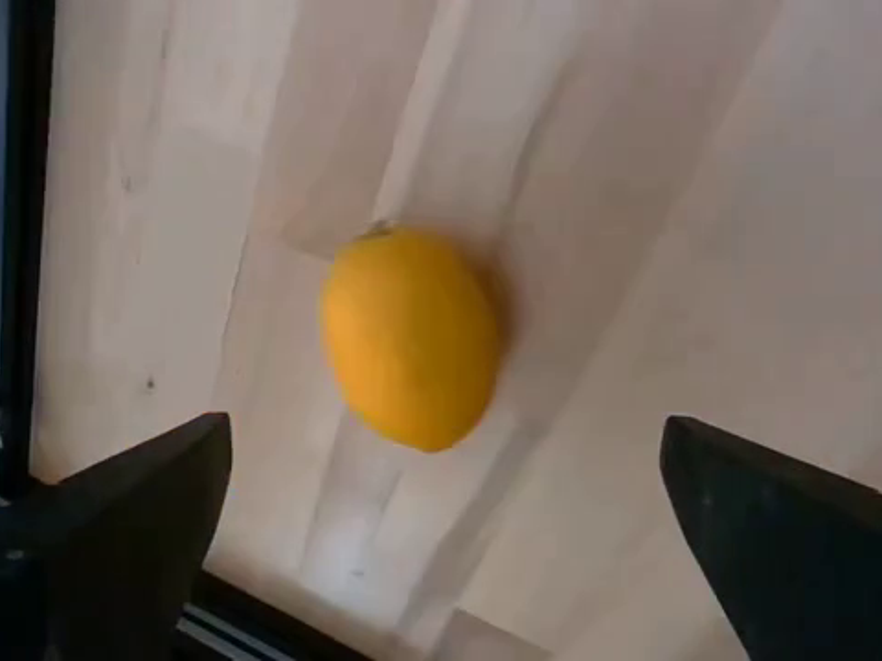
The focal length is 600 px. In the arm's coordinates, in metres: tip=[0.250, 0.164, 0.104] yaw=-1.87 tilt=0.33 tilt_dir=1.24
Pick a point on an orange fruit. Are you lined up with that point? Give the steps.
Orange fruit: at (410, 335)
Spot straight below the gripper: (534, 287)
Error right in the image ≈ -0.032 m
Error up in the image ≈ -0.008 m
Image right, in the arm's axes = (cos(yaw), sin(yaw)) = (cos(-1.87), sin(-1.87)) = (-0.295, -0.956)
Image up, in the arm's axes = (-sin(yaw), cos(yaw)) = (0.956, -0.295)
Move = error right × image right + error up × image up = -0.032 × (-0.295, -0.956) + (-0.008) × (0.956, -0.295) = (0.002, 0.033) m
Target = tip + move = (0.250, 0.164) + (0.002, 0.033) = (0.252, 0.197) m
Length of the move = √(0.002² + 0.033²) = 0.033 m
Lined up (within 0.02 m)? 0.033 ≥ 0.02, so no
